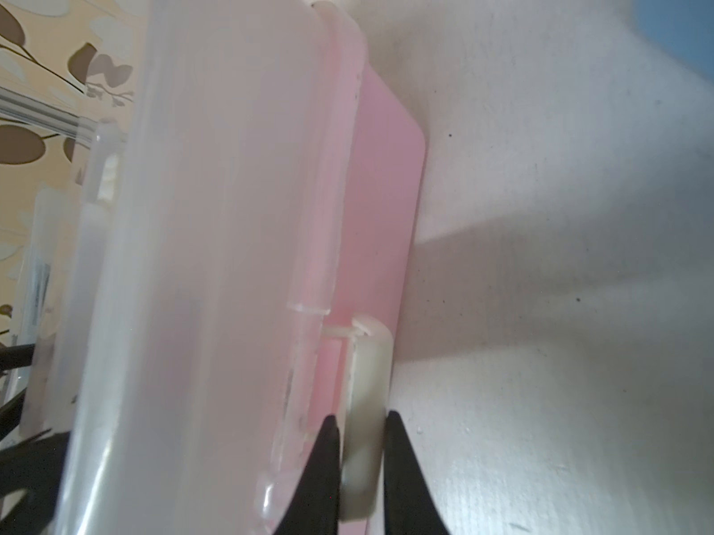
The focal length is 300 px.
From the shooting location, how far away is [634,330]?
0.349 feet

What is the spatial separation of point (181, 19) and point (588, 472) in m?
0.18

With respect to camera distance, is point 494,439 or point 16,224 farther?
point 16,224

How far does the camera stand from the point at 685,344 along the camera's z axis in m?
0.10

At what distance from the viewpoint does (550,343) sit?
0.396 ft

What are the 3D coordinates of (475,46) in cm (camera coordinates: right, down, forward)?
(6.0, -10.5, 15.3)

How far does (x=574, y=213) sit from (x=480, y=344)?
0.203 feet

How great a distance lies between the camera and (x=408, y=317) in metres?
0.16

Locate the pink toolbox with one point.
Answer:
(381, 208)

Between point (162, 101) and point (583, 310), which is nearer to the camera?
point (162, 101)

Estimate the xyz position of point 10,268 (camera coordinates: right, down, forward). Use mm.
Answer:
(-617, 1, 512)

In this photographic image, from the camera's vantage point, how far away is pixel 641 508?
10.1cm

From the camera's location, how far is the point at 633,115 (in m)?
0.11

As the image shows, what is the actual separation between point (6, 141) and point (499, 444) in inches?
33.86

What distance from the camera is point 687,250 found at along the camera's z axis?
0.329 ft

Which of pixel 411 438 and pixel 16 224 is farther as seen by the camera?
pixel 16 224

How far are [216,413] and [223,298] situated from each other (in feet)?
0.10

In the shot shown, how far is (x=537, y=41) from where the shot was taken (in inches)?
5.33
